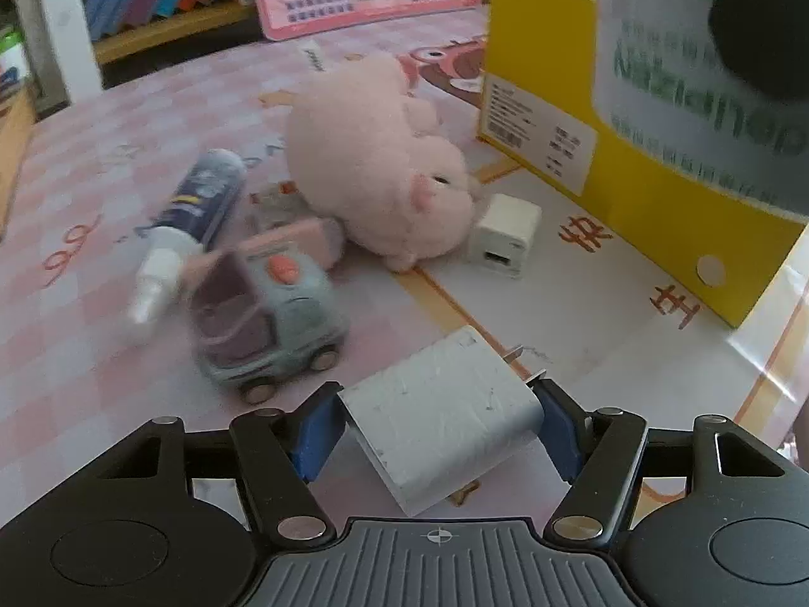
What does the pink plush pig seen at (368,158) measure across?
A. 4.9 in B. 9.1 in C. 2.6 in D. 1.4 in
C

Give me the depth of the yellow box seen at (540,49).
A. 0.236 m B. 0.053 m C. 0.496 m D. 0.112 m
A

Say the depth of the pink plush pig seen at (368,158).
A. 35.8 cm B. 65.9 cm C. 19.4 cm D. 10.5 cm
C

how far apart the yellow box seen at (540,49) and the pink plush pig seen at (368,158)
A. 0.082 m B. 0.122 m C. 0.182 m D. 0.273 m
B

